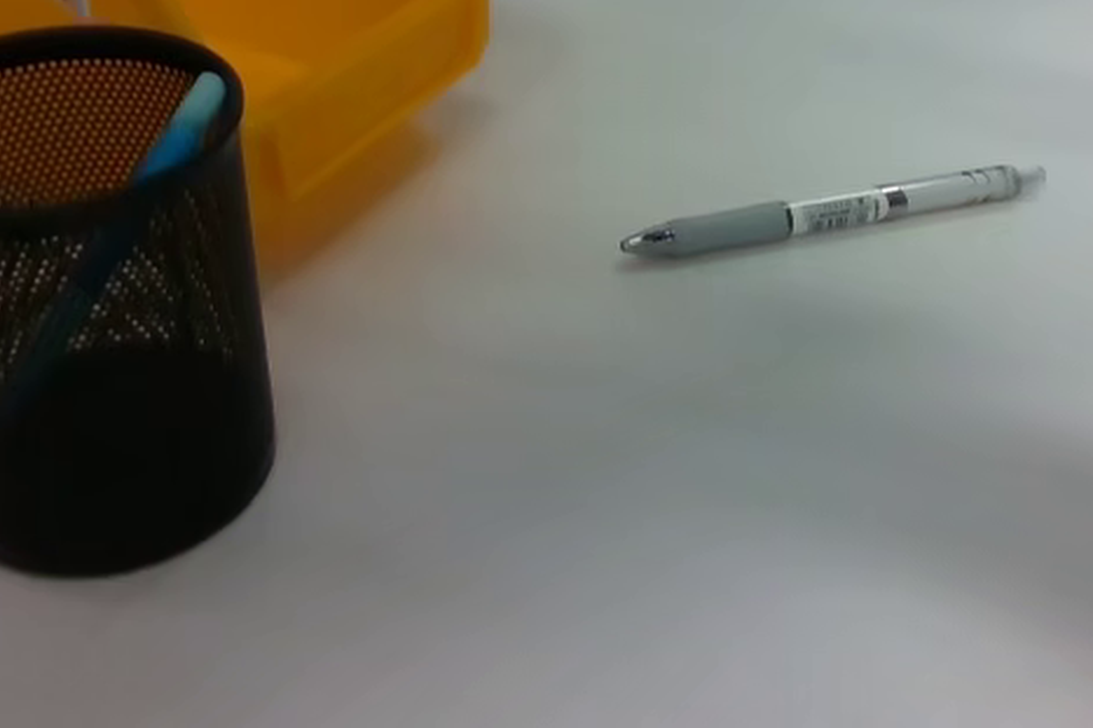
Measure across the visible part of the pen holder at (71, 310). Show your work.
Physical size ~ 13.0 cm
Edges: (35, 32), (88, 577)
Size in the image = sqrt((88 - 35)**2 + (577 - 32)**2) = 548 px
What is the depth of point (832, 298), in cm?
43.4
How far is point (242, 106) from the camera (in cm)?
32.1
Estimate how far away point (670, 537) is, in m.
0.350
